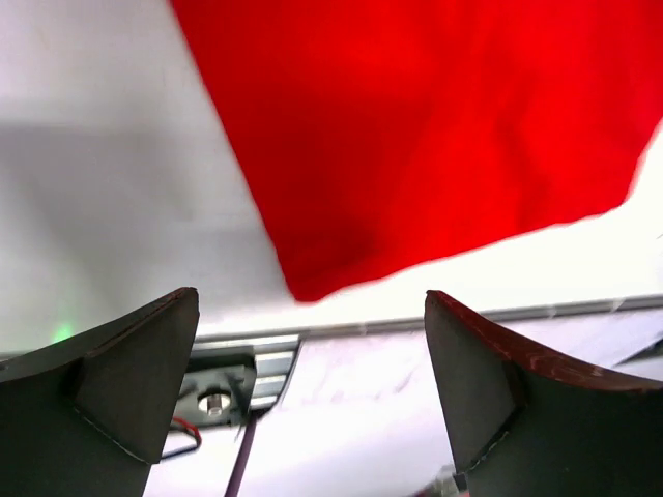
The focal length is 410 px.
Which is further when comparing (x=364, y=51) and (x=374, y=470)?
(x=374, y=470)

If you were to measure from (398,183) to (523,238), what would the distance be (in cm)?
9.3

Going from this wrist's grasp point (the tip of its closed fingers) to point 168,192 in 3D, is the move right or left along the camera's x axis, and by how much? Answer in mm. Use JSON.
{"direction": "left", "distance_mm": 47}

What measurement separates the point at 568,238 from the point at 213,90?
200mm

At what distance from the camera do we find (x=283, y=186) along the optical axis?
0.147 metres

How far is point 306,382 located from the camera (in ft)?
0.868

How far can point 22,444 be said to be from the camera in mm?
66

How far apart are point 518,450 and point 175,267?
0.441 ft

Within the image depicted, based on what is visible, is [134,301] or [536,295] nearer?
[134,301]

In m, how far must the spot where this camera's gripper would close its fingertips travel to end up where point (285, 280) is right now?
0.040

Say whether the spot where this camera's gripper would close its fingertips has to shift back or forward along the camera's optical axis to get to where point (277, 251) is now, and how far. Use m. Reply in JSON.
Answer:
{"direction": "forward", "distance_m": 0.022}

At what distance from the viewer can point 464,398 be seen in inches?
4.18

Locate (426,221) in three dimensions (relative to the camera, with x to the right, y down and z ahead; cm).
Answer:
(4.6, -1.4, 18.0)

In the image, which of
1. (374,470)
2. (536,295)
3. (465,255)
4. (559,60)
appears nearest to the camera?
(559,60)

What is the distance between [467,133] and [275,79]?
75 millimetres

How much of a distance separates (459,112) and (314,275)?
0.304 ft

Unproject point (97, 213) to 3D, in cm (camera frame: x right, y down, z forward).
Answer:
(-7.6, -1.3, 13.6)

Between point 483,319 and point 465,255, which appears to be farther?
point 465,255

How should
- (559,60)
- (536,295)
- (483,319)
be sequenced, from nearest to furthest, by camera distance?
(483,319) → (559,60) → (536,295)

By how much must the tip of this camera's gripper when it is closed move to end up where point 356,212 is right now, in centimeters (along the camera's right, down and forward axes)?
(1.9, -3.3, 1.6)

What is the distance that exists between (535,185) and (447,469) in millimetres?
625

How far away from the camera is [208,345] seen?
212 mm

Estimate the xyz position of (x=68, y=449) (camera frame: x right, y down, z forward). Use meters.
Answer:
(-0.049, 0.038, 0.077)

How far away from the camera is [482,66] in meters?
0.131

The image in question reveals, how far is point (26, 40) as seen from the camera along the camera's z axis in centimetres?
9.6

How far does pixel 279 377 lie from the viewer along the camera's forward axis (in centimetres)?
25.8

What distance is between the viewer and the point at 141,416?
10.6cm
